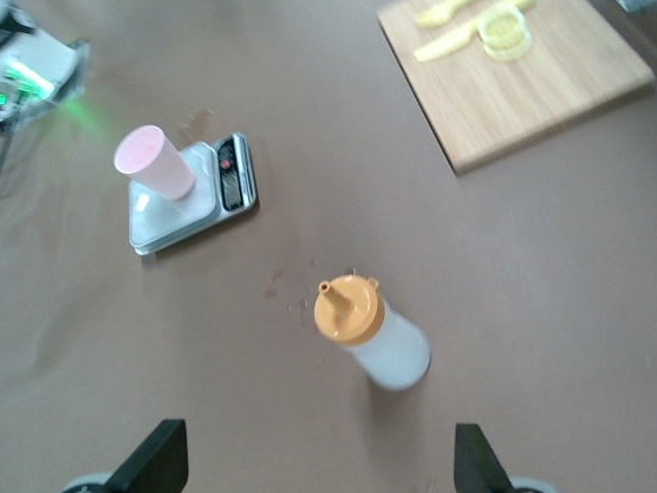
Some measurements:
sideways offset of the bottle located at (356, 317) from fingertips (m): right 0.013
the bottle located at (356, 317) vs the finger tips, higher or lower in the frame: higher
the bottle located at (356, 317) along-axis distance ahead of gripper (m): 0.185
